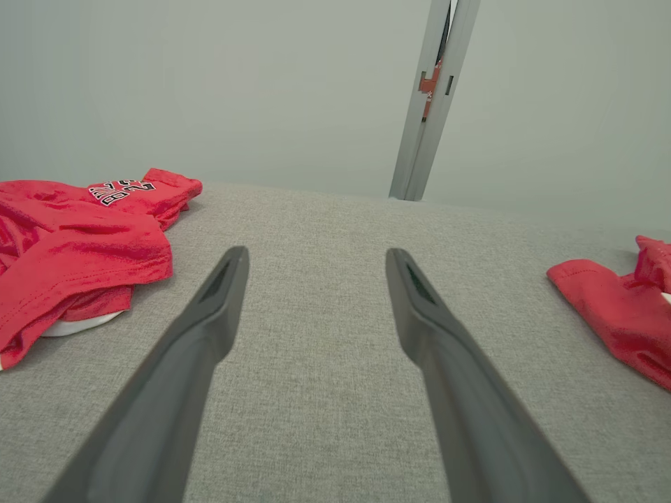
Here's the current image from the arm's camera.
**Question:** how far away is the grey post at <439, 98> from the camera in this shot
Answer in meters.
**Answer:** 0.667 meters

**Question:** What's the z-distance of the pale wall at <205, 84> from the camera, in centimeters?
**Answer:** 63.5 centimeters

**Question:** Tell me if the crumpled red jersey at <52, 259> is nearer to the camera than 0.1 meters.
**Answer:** Nope

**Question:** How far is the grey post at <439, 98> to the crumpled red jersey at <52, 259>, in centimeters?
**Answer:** 67.5 centimeters

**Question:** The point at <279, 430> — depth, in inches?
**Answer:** 7.3 inches

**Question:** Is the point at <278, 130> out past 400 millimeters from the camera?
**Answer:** Yep

